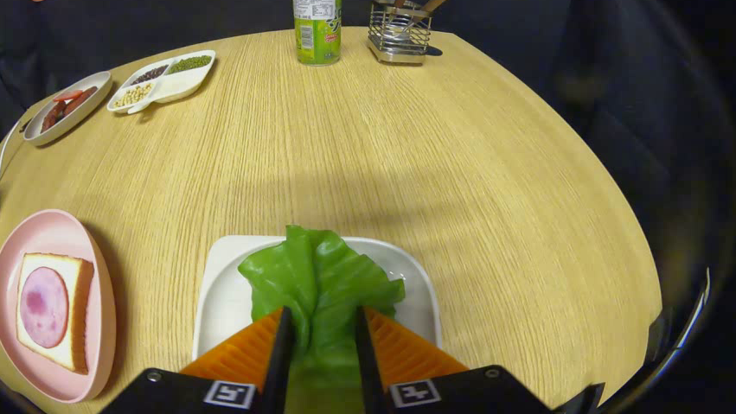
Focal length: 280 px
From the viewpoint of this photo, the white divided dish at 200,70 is 29.6 centimeters away.
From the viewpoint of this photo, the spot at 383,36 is 29.8 centimeters away.
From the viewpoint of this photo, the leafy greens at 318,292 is 13.8 centimeters away.
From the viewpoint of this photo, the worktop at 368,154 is 23.6 centimeters away.
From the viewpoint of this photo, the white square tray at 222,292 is 15.0 centimeters away.
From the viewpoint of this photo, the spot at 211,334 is 13.3 centimeters away.
